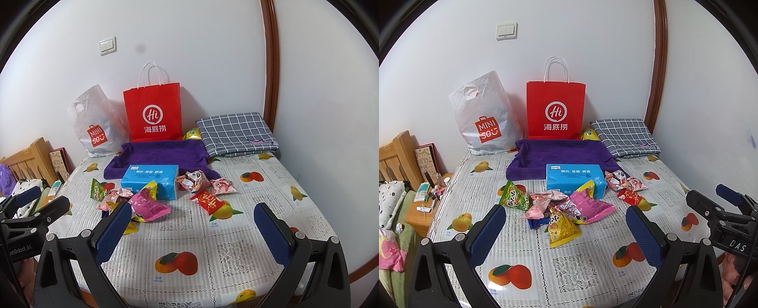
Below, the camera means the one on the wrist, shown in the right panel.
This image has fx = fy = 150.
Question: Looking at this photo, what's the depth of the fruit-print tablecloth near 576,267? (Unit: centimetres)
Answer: 22.8 centimetres.

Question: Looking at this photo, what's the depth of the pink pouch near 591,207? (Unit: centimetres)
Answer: 29.7 centimetres.

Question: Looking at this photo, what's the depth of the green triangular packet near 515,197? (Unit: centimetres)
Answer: 32.5 centimetres.

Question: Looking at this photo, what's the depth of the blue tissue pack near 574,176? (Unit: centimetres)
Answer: 37.0 centimetres.

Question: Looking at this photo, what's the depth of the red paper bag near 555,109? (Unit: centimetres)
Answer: 53.4 centimetres.

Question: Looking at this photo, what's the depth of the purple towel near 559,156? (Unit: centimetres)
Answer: 55.3 centimetres.

